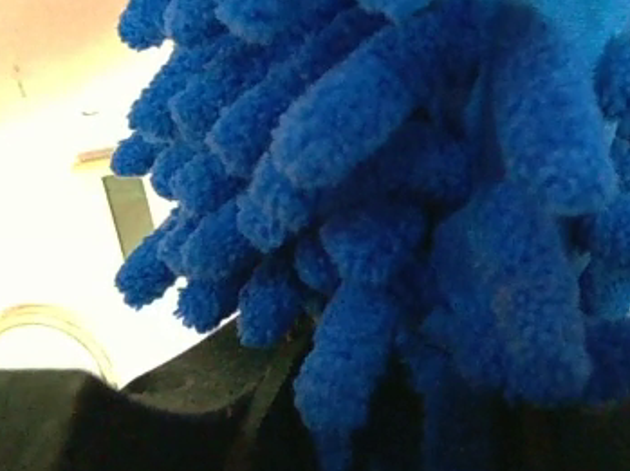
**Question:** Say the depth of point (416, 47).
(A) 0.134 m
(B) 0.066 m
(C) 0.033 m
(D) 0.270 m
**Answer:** (B) 0.066 m

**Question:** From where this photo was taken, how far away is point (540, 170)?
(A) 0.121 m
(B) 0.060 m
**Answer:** (B) 0.060 m

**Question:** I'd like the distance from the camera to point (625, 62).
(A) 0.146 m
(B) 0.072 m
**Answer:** (B) 0.072 m

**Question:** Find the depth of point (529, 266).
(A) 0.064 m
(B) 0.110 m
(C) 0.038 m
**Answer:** (A) 0.064 m

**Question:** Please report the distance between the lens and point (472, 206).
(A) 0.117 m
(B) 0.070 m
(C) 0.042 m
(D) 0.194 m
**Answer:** (B) 0.070 m

